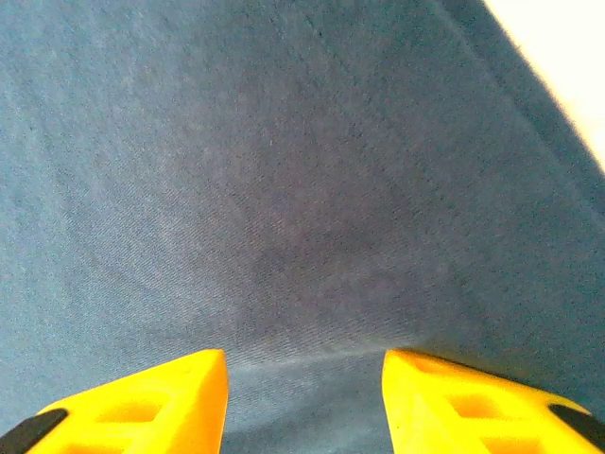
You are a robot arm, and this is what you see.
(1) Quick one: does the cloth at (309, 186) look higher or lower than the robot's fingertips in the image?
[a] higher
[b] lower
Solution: a
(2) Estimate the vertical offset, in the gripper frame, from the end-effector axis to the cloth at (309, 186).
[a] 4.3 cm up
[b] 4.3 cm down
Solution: a
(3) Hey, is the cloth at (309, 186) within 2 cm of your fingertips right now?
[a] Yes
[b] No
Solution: b
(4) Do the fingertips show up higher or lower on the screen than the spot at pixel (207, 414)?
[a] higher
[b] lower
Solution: a
